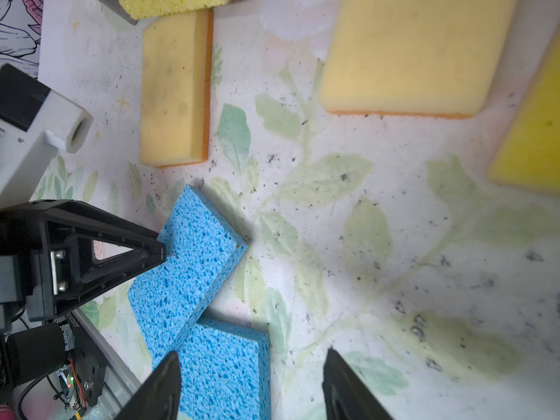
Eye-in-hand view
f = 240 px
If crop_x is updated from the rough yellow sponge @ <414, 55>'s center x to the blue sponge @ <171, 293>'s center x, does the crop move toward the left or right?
left
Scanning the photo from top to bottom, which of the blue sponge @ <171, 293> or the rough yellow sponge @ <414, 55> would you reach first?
the rough yellow sponge
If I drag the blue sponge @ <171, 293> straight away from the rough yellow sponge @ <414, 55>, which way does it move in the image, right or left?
left
